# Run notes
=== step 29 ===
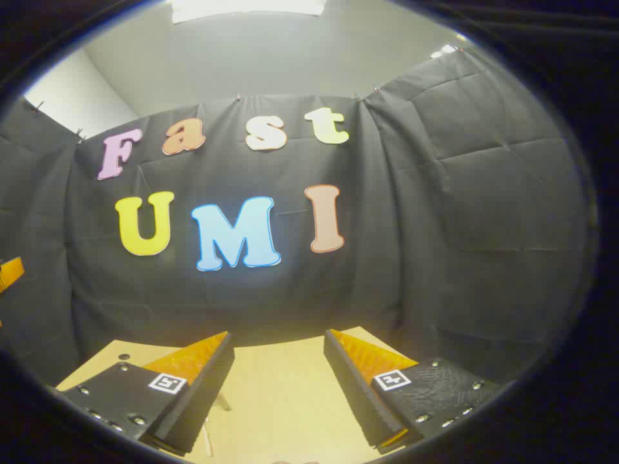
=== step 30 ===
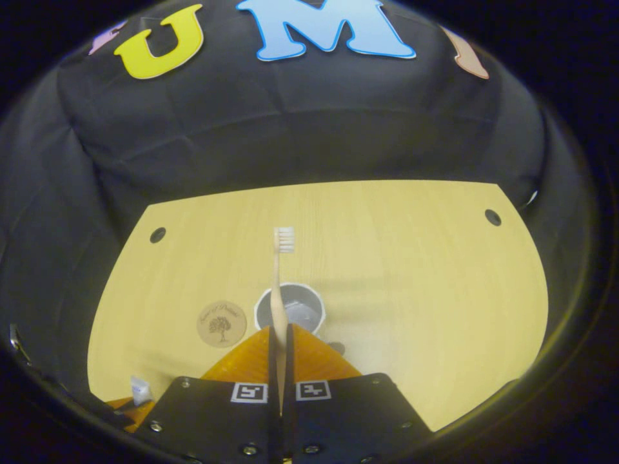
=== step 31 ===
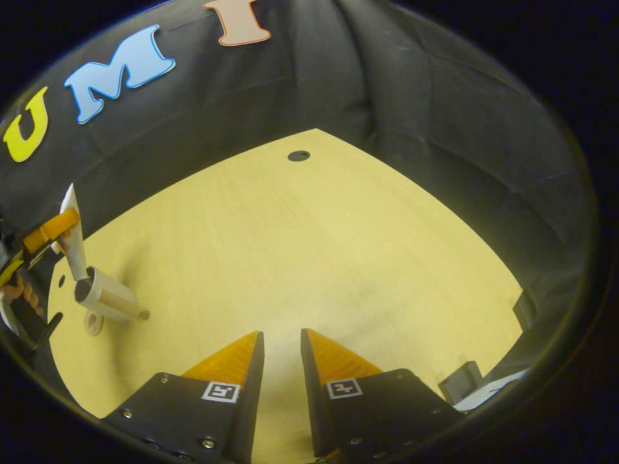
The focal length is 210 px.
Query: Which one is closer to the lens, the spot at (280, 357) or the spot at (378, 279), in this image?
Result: spot at (280, 357)
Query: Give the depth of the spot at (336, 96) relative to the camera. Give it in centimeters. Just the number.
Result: 54.7
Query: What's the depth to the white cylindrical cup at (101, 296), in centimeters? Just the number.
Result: 16.7
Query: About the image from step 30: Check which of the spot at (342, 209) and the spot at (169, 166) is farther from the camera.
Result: spot at (169, 166)
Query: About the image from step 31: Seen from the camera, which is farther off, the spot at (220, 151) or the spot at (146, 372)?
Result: spot at (220, 151)
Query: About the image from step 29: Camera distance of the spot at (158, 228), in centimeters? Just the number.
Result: 70.2
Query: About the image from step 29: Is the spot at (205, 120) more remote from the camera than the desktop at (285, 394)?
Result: Yes
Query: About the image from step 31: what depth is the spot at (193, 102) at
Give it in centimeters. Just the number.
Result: 40.6
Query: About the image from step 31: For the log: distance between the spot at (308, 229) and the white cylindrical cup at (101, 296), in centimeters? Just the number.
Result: 33.8
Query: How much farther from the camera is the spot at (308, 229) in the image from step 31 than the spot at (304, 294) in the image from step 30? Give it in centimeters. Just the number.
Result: 12.1
